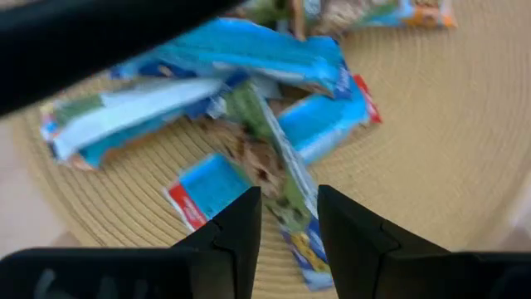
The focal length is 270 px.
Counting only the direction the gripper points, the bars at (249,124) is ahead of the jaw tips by 0.037 m.
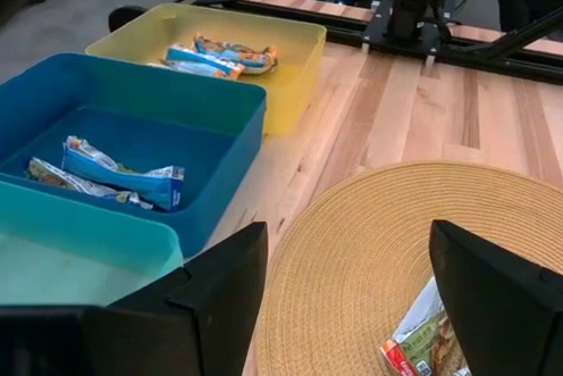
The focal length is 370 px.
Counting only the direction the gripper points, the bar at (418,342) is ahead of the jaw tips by 0.094 m.
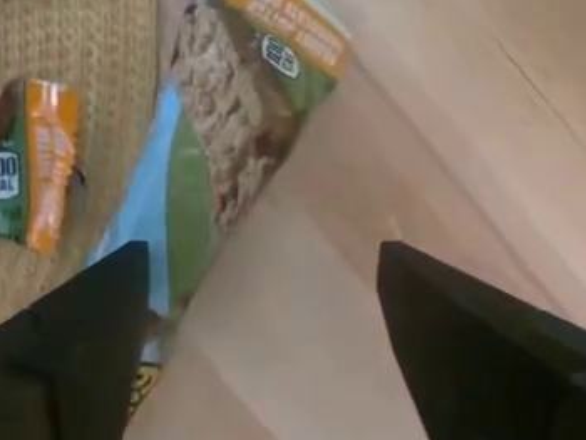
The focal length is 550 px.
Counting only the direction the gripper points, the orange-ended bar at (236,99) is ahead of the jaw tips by 0.011 m.
